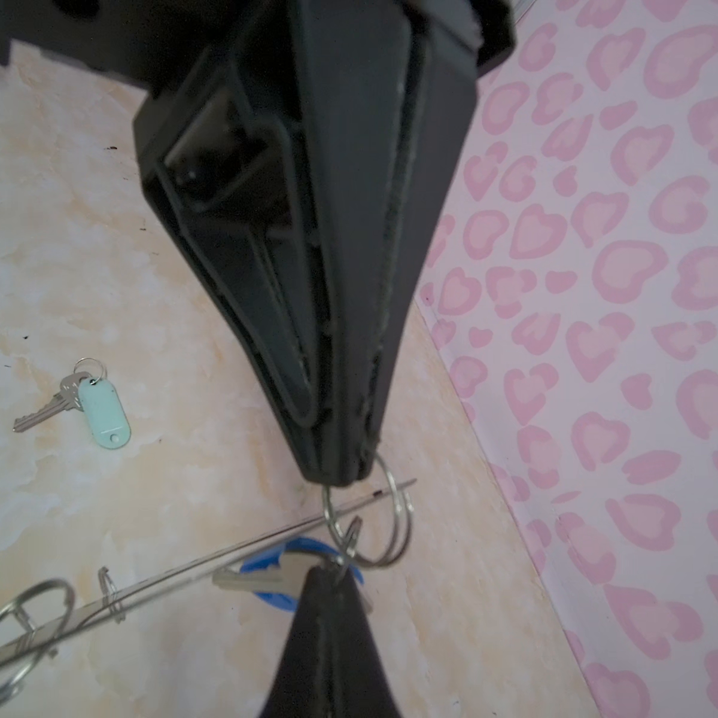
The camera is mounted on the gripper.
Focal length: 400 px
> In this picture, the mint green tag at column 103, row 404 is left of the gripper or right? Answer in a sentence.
Aligning the TCP with the mint green tag at column 103, row 404 requires a shift to the left.
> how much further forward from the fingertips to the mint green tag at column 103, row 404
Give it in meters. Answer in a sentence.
The approach-axis offset between the TCP and the mint green tag at column 103, row 404 is 0.164 m.
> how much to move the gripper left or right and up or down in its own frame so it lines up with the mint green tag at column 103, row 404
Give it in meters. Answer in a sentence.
It's 0.150 m left and 0.056 m down in the gripper's frame.
